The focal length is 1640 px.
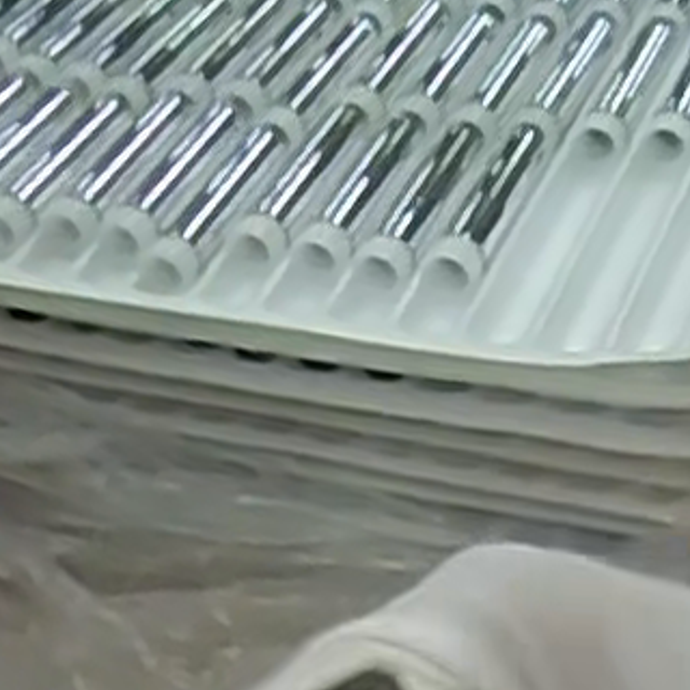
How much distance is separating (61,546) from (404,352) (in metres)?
0.116

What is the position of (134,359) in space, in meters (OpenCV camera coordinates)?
(-0.054, 0.003, 0.422)

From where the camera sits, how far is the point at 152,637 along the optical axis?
1.317 ft

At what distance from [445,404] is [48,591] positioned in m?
0.112

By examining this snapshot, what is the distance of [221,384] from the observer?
0.418m

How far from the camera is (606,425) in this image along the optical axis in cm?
37.5

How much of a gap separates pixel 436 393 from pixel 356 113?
0.096m

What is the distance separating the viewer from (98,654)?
1.313 feet

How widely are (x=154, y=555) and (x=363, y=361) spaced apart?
0.287ft

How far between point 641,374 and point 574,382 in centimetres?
1.6

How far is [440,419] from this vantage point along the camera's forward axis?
1.297 ft

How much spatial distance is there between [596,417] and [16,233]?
0.158 m

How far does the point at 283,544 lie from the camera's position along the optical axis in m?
0.426

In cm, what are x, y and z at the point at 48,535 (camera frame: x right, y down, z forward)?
(-7.8, 5.0, 43.7)

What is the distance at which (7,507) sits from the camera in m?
0.448

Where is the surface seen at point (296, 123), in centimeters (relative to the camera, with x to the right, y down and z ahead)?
(-1.3, -6.0, 44.3)

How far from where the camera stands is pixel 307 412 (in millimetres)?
413

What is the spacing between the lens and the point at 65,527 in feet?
1.446
